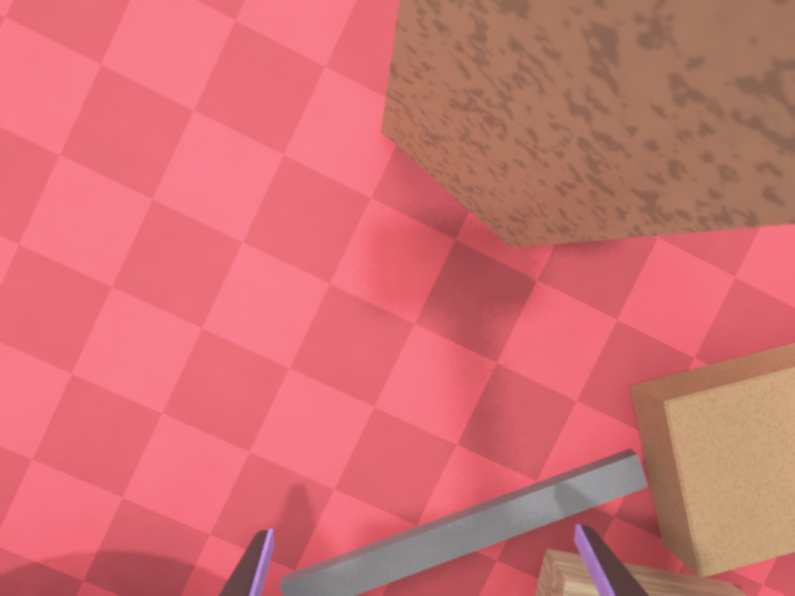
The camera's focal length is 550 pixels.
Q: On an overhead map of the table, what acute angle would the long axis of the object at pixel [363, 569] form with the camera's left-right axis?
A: 19°.
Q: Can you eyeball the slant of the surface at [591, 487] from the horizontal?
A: 0°.
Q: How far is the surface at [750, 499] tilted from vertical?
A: 90°.
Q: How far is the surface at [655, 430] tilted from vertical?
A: 0°.
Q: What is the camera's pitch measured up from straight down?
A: 5°.
